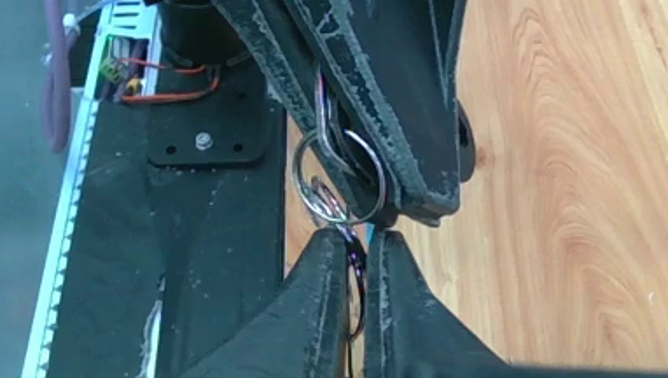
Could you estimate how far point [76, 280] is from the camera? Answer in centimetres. Approx. 41.2 cm
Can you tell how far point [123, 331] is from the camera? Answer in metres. Approx. 0.397 m
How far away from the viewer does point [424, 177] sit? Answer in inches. Approx. 5.2 in
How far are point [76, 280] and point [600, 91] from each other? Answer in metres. Approx. 0.339 m
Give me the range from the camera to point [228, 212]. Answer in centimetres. Approx. 43.5 cm
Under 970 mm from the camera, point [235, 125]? Yes
